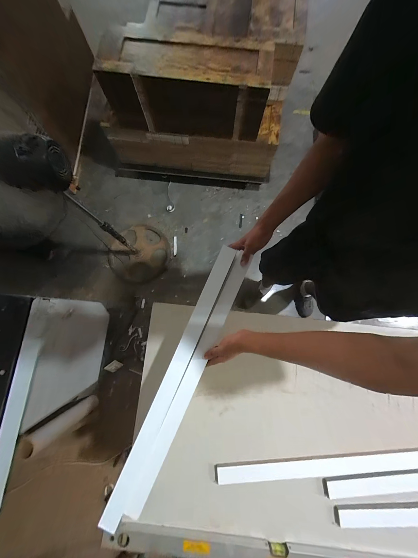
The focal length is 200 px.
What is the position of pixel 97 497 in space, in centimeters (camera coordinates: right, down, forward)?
(-72.9, 142.1, 129.4)

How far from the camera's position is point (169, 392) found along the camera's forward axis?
536 millimetres

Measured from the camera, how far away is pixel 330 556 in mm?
548

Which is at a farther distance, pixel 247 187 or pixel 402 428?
pixel 247 187

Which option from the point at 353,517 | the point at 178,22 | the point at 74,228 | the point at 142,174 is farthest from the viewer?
the point at 142,174

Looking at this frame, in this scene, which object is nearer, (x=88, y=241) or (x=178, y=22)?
(x=178, y=22)

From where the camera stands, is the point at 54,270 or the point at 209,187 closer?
the point at 54,270

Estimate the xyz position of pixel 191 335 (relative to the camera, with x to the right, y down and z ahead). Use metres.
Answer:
(-0.047, 0.156, 0.546)

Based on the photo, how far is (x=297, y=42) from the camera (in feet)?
2.998

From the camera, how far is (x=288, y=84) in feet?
3.461

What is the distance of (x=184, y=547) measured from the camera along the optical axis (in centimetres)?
54.6

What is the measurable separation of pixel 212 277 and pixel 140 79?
1005 millimetres

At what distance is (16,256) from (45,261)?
5.55 inches

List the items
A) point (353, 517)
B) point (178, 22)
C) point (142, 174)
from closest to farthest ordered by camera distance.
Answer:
point (353, 517), point (178, 22), point (142, 174)

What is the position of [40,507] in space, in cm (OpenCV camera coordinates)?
(-108.3, 147.1, 128.1)

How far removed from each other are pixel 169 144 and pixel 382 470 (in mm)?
1719

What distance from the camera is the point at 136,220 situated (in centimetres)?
164.7

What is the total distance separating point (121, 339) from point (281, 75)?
179.2cm

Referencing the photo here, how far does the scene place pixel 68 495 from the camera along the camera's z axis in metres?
1.298

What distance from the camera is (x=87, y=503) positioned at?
4.242 feet

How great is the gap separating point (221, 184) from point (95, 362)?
4.785ft

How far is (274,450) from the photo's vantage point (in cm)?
60.7

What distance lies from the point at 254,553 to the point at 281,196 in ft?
3.195
